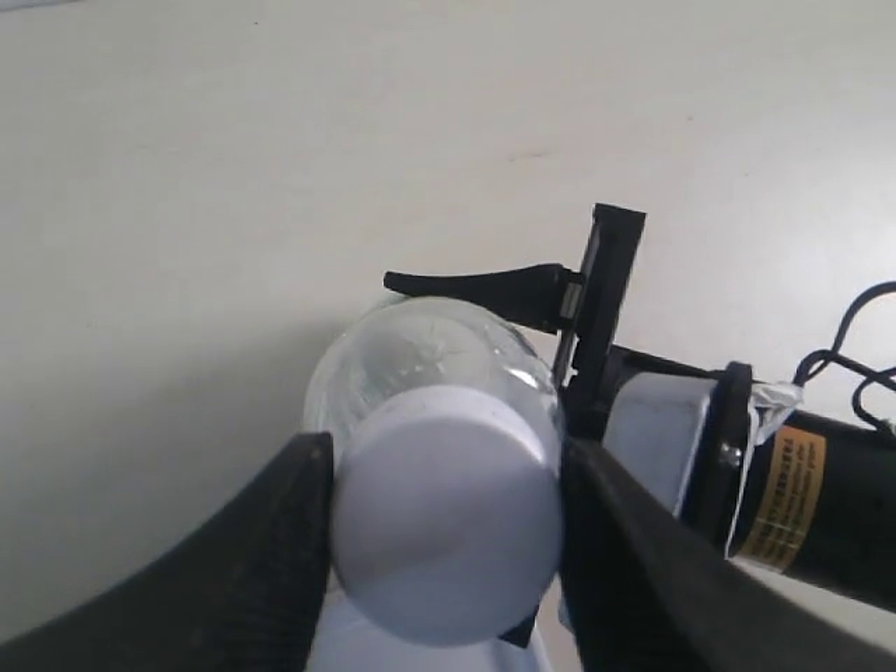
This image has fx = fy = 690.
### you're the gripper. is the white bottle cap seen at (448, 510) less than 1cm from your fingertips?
no

